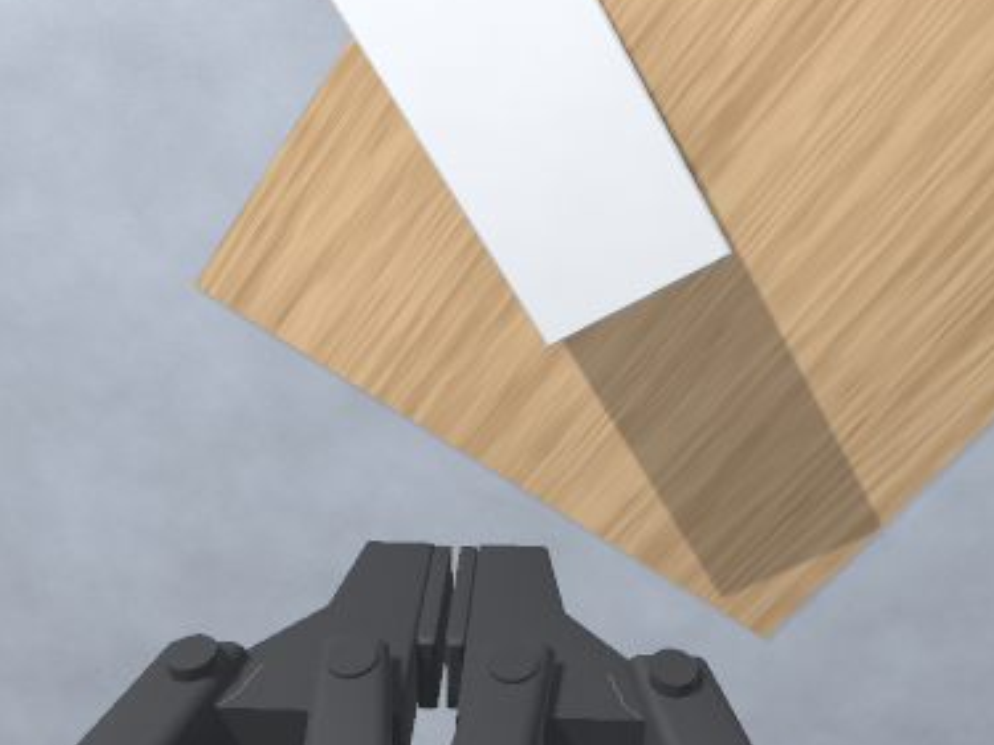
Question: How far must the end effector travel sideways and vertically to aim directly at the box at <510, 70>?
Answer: Adjust 0.001 m to the right and 0.043 m up.

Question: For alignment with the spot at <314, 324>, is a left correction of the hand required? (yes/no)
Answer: Yes.

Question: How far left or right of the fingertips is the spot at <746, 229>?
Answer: 0.067 m to the right, more or less.

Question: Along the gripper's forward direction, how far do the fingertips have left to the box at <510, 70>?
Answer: Still 0.116 m.

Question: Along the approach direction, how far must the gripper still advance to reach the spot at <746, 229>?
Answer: 0.164 m or so.

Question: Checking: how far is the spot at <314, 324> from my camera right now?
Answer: Roughly 0.276 m.

